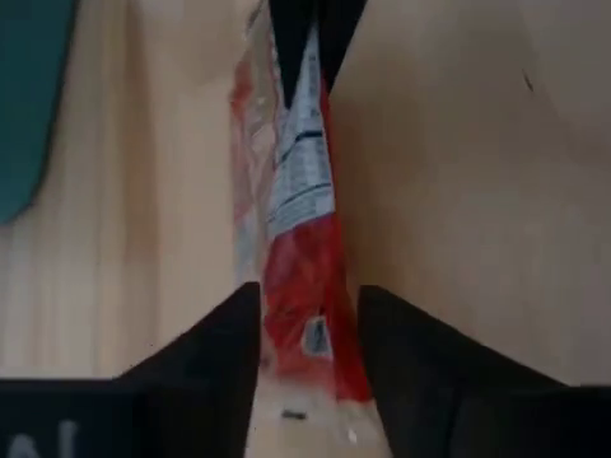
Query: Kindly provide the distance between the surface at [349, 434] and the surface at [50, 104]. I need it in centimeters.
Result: around 29.4 centimeters
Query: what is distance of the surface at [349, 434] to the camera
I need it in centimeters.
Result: around 17.1 centimeters
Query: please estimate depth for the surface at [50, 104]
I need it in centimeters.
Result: around 28.8 centimeters
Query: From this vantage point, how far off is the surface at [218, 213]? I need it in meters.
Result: around 0.221 meters
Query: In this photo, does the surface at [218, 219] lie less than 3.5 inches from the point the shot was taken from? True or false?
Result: false
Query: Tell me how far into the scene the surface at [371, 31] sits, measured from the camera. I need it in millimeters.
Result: around 211 millimeters
